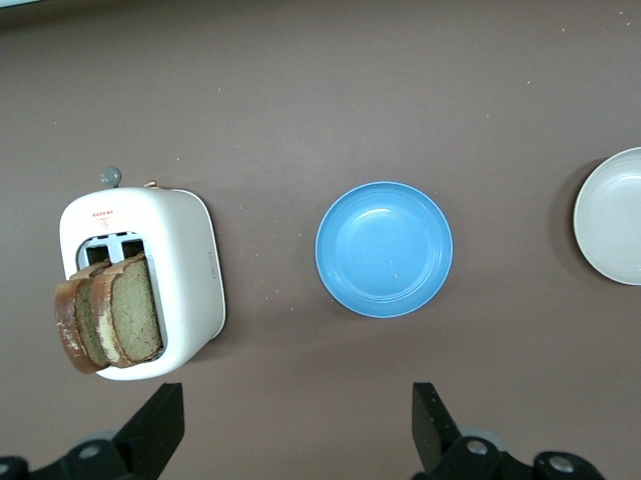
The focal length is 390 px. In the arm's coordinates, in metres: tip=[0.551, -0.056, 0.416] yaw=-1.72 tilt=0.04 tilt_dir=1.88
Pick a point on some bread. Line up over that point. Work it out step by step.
Bread: at (111, 320)
Going straight down, the gripper lands at: (328, 255)
Error right in the picture ≈ -0.205 m
Error up in the picture ≈ -0.030 m
Picture right, in the arm's axes = (cos(yaw), sin(yaw)) = (cos(-1.72), sin(-1.72)) = (-0.149, -0.989)
Picture up, in the arm's axes = (-sin(yaw), cos(yaw)) = (0.989, -0.149)
Move = error right × picture right + error up × picture up = -0.205 × (-0.149, -0.989) + (-0.030) × (0.989, -0.149) = (0.001, 0.207) m
Target = tip + move = (0.551, -0.056) + (0.001, 0.207) = (0.552, 0.151) m
Distance to move = √(0.001² + 0.207²) = 0.207 m
Lined up before moving (within 0.02 m)? 0.207 ≥ 0.02, so no
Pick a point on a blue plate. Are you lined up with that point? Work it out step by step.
Blue plate: at (383, 249)
Going straight down, the gripper lands at: (328, 255)
Error right in the picture ≈ 0.082 m
Error up in the picture ≈ 0.007 m
Picture right, in the arm's axes = (cos(yaw), sin(yaw)) = (cos(-1.72), sin(-1.72)) = (-0.149, -0.989)
Picture up, in the arm's axes = (-sin(yaw), cos(yaw)) = (0.989, -0.149)
Move = error right × picture right + error up × picture up = 0.082 × (-0.149, -0.989) + 0.007 × (0.989, -0.149) = (-0.005, -0.082) m
Target = tip + move = (0.551, -0.056) + (-0.005, -0.082) = (0.546, -0.138) m
Distance to move = √((-0.005)² + (-0.082)²) = 0.082 m
Lined up (within 0.02 m)? 0.082 ≥ 0.02, so no
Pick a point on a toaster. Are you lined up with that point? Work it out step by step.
Toaster: at (181, 260)
Going straight down, the gripper lands at: (328, 255)
Error right in the picture ≈ -0.168 m
Error up in the picture ≈ 0.016 m
Picture right, in the arm's axes = (cos(yaw), sin(yaw)) = (cos(-1.72), sin(-1.72)) = (-0.149, -0.989)
Picture up, in the arm's axes = (-sin(yaw), cos(yaw)) = (0.989, -0.149)
Move = error right × picture right + error up × picture up = -0.168 × (-0.149, -0.989) + 0.016 × (0.989, -0.149) = (0.041, 0.164) m
Target = tip + move = (0.551, -0.056) + (0.041, 0.164) = (0.592, 0.108) m
Distance to move = √(0.041² + 0.164²) = 0.169 m
Lined up (within 0.02 m)? 0.169 ≥ 0.02, so no
